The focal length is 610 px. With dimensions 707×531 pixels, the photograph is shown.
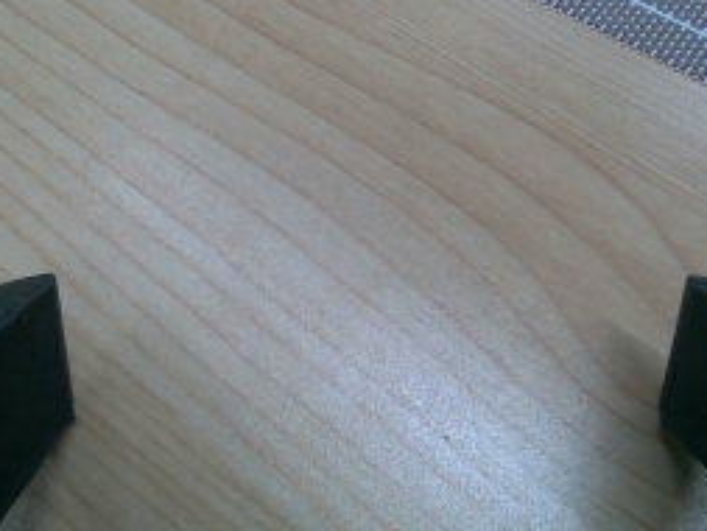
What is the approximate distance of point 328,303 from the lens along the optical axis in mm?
103

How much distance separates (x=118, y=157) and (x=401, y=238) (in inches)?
2.20

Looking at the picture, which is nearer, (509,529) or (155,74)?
(509,529)

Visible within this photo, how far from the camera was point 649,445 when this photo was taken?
0.097m

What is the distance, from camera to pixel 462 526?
0.294 ft

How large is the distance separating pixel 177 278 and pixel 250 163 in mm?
27

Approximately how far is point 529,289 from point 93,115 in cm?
8.9

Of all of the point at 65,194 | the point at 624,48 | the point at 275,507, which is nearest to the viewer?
the point at 275,507

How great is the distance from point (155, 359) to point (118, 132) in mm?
48

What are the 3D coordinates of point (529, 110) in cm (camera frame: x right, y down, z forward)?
(3.5, -3.1, 12.5)

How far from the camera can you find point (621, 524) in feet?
0.299

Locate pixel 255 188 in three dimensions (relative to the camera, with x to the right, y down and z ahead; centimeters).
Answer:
(-1.8, -1.4, 11.2)

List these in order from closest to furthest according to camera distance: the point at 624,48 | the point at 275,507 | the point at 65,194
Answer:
1. the point at 275,507
2. the point at 65,194
3. the point at 624,48

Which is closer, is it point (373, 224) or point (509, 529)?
point (509, 529)

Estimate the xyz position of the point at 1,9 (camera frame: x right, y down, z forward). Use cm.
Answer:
(-7.9, -5.7, 12.9)

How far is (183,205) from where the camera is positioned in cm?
11.0

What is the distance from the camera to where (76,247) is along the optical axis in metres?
0.105

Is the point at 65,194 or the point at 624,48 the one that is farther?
the point at 624,48

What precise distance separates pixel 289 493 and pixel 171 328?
0.033 metres

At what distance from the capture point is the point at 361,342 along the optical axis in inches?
3.97

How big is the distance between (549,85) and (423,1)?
34mm

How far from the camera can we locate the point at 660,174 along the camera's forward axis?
0.120 meters

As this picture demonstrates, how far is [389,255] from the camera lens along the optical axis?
10.8 cm
